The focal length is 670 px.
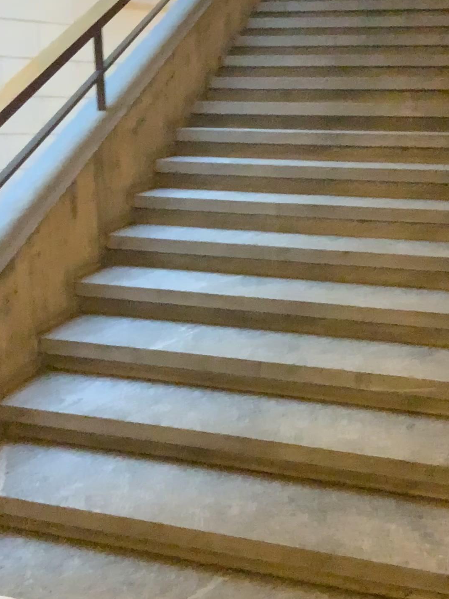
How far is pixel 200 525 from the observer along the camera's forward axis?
6.66ft

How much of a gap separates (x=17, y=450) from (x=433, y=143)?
8.93 feet

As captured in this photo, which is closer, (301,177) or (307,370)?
(307,370)

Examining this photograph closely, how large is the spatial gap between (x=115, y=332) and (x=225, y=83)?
236 centimetres

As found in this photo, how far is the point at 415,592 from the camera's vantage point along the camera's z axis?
1.90 metres

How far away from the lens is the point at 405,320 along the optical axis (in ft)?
8.79

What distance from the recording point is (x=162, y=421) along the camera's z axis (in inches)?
93.9

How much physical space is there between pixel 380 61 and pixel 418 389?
2932 mm

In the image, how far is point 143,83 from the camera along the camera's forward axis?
145 inches

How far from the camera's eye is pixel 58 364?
280 centimetres

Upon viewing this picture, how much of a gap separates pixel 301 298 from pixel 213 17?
8.56ft

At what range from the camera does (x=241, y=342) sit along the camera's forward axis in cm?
271

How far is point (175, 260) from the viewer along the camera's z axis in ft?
10.4

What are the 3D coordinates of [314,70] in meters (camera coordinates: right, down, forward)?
(0.60, -1.54, 4.56)

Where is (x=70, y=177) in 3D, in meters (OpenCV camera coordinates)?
(-0.67, -0.53, 2.98)

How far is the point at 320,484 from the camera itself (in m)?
2.24

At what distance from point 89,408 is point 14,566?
0.60 meters

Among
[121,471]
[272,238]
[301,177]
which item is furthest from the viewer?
[301,177]

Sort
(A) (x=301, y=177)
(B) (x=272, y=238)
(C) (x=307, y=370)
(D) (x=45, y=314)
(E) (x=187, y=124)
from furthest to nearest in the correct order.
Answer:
(E) (x=187, y=124) > (A) (x=301, y=177) > (B) (x=272, y=238) > (D) (x=45, y=314) > (C) (x=307, y=370)

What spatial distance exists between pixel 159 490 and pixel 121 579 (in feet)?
0.99

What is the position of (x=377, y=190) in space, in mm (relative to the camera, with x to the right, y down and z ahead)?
(784, -557, 3448)

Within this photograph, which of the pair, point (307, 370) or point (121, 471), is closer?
point (121, 471)

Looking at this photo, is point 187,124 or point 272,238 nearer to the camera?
point 272,238
